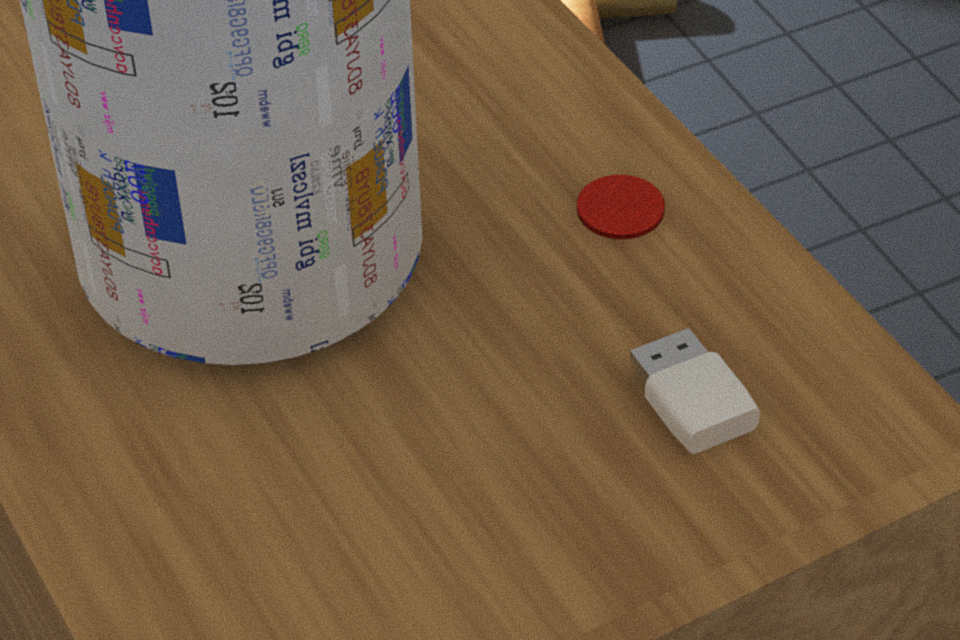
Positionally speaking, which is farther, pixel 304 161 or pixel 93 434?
pixel 93 434

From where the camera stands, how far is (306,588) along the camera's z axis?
0.42 meters

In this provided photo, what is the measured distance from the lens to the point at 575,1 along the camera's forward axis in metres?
1.14

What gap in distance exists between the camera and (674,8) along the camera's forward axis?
1.16m

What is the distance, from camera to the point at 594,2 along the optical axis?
1146 millimetres

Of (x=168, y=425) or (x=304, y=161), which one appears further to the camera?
(x=168, y=425)

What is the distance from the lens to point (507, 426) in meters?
0.44

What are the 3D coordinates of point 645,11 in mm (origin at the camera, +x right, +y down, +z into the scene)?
(88, -164, 1158)

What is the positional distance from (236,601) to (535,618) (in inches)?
2.24

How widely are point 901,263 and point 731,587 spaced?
64.2 centimetres

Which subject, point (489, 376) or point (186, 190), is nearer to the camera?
point (186, 190)

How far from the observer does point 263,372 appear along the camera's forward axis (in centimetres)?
45.6

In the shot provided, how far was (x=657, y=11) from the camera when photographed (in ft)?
3.80

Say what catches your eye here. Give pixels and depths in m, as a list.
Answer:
- coin (620,207): 0.486 m

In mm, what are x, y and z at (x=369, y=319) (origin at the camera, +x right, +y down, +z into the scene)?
(-23, 0, 456)

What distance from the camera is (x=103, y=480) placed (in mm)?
436

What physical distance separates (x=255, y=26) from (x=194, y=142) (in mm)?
29

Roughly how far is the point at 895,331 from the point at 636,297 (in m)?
0.56
